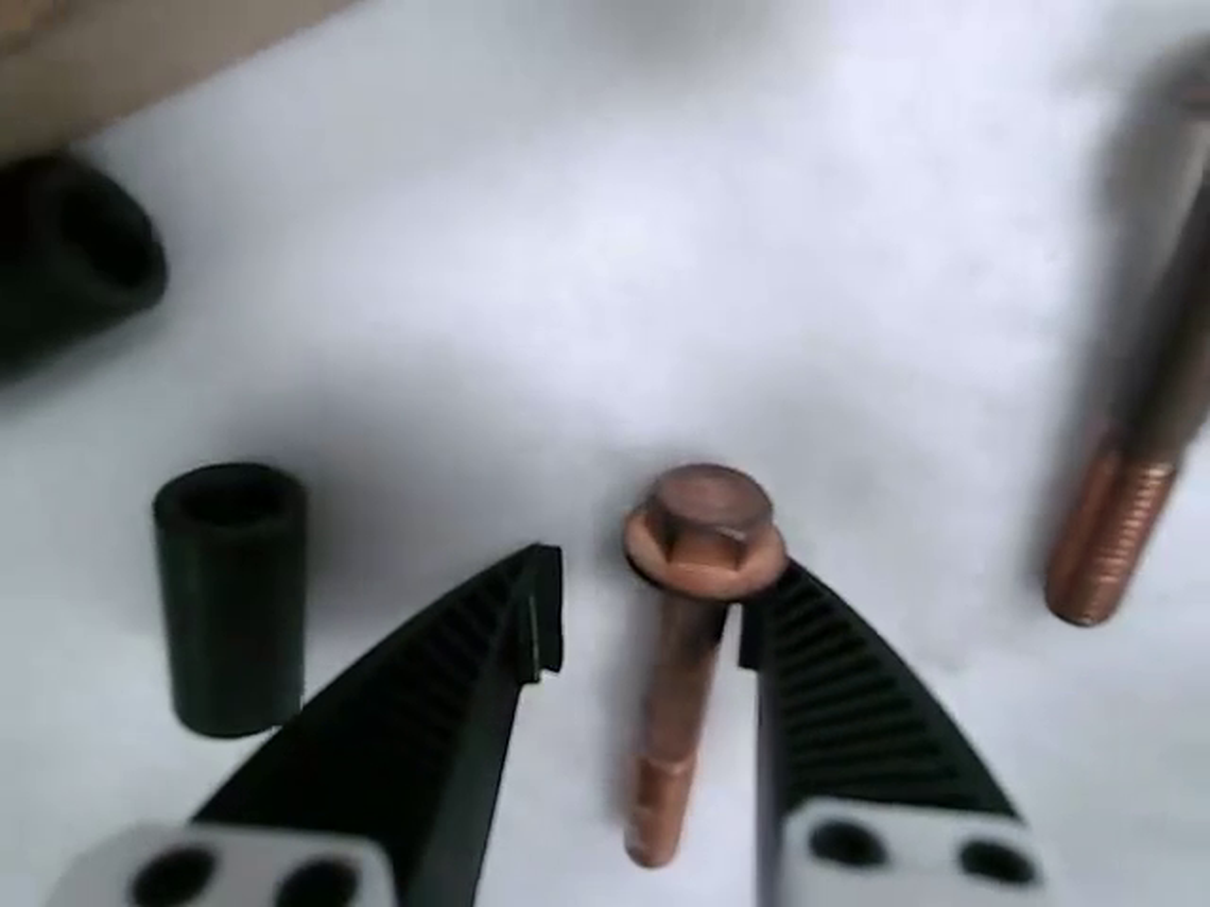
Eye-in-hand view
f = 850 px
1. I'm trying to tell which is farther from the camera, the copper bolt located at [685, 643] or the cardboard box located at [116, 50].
The copper bolt sits farther back.
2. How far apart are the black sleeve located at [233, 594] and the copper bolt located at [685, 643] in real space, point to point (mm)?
About 58 millimeters.
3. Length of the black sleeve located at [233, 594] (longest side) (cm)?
I'd put the black sleeve located at [233, 594] at 3.9 centimeters.
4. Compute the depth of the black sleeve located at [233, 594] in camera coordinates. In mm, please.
The black sleeve located at [233, 594] sits about 107 millimeters away.
